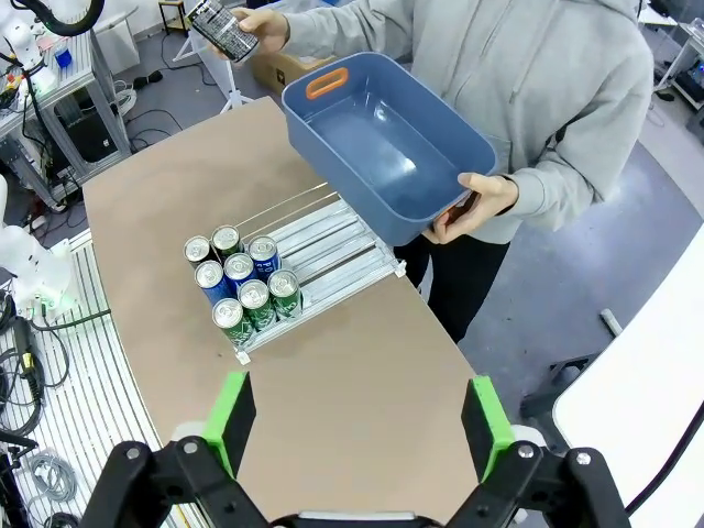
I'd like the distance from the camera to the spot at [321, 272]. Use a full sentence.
As far as I can tell, the spot at [321, 272] is 81.2 cm from the camera.

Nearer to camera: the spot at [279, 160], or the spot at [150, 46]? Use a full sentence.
For the spot at [279, 160] versus the spot at [150, 46], closer to the camera is the spot at [279, 160].

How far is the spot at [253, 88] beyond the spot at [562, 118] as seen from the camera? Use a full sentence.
The depth of the spot at [253, 88] exceeds that of the spot at [562, 118] by 178.1 cm.

